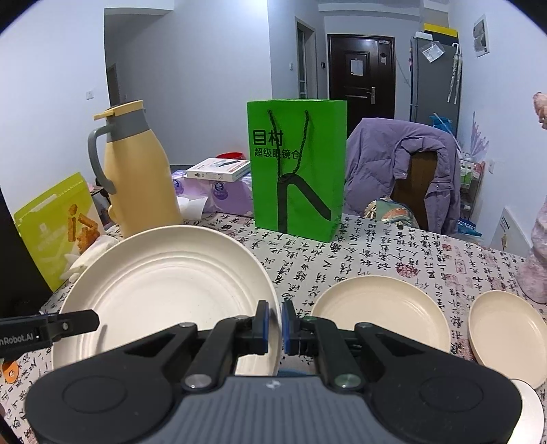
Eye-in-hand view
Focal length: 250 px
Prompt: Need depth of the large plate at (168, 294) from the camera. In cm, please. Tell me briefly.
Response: 18.8cm, roughly.

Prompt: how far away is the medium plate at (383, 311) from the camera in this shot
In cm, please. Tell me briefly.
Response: Estimated at 35.3cm.

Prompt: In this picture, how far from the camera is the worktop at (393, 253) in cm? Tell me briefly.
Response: It's 47.0cm away.

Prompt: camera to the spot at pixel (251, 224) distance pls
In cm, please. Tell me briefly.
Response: Close to 58.4cm.

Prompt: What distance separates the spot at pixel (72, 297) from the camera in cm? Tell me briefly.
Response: 16.4cm, roughly.

